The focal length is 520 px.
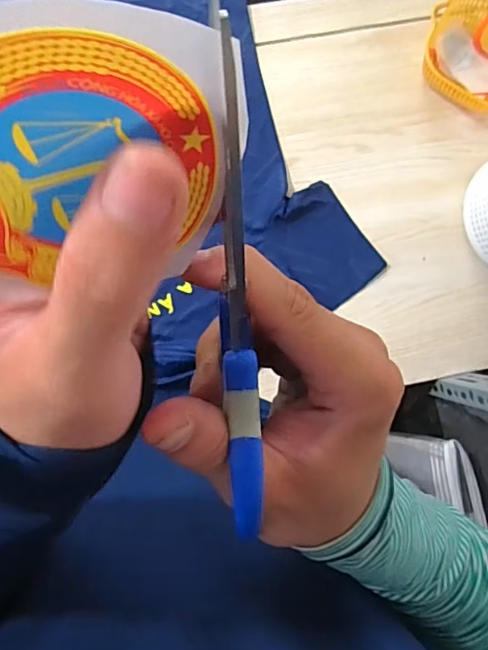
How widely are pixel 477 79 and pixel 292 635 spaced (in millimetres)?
781

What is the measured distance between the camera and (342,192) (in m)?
0.752

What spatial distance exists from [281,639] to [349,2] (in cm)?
80.5

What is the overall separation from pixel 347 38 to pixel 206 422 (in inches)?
29.80

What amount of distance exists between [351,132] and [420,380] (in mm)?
376

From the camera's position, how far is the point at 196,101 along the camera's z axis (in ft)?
0.328

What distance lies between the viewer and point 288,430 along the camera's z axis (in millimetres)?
192

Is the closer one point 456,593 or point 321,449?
point 321,449

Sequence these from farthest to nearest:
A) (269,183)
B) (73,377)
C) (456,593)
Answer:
(269,183) → (456,593) → (73,377)

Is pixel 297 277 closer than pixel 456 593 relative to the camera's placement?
No

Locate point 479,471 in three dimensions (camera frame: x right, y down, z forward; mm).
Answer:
(353, 217, 818)

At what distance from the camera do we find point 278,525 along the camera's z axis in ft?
0.661

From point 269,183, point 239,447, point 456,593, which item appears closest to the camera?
point 239,447

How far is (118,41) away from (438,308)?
2.447 ft

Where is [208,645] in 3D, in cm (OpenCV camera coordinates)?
(-1.8, 15.3, 26.1)

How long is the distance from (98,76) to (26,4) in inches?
0.67

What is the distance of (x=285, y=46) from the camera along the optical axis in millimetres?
735

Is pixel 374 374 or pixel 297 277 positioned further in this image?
pixel 297 277

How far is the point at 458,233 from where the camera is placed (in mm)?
761

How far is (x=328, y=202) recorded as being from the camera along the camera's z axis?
73.9cm

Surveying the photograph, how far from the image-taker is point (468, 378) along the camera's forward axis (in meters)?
0.734

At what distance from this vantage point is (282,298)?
0.549 ft

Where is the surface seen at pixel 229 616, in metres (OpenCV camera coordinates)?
(-0.008, 0.147, 0.274)
